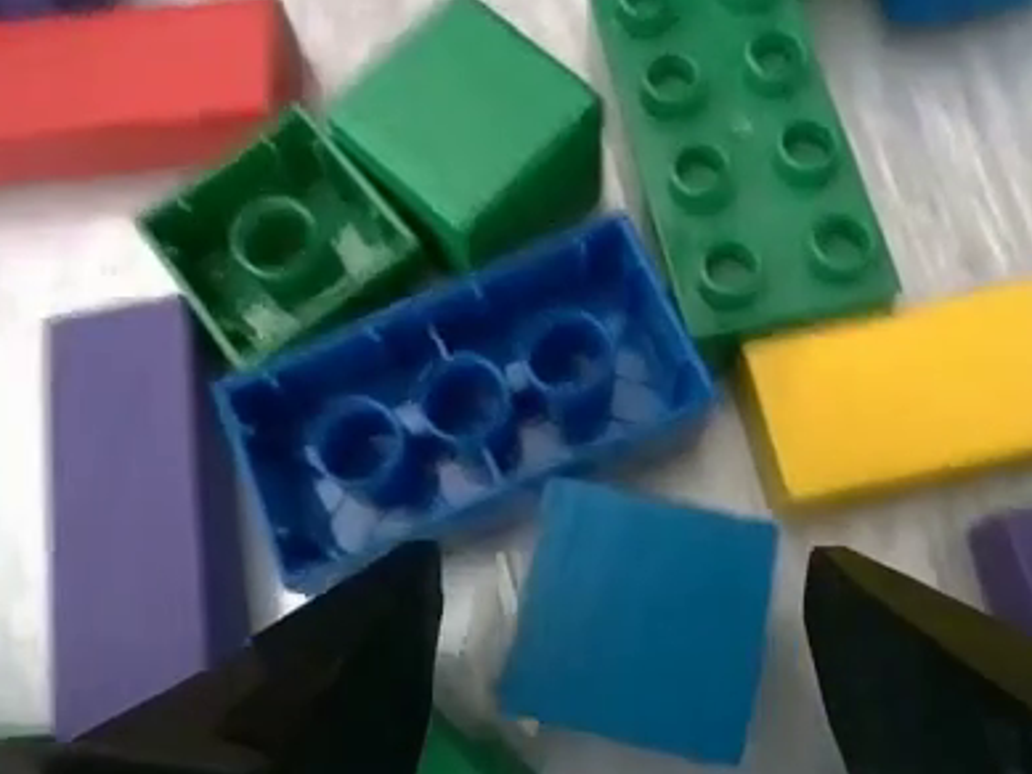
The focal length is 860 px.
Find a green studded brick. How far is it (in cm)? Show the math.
Position in the image: (744, 139)
Endpoints: (637, 182), (837, 112)
Span in pixels = √((837 - 637)² + (182 - 112)²) = 212 px
Actual span ≈ 3.2 cm
Distance from the camera = focal length × actual span / span in pixels = 860 × 3.2 / 212 = 13.0 cm
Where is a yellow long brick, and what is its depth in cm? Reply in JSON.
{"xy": [1022, 369], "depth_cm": 11.9}
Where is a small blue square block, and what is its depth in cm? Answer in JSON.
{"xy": [638, 616], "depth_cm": 10.2}
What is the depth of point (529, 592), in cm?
10.4
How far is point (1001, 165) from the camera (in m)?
0.143
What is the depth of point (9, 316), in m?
0.151
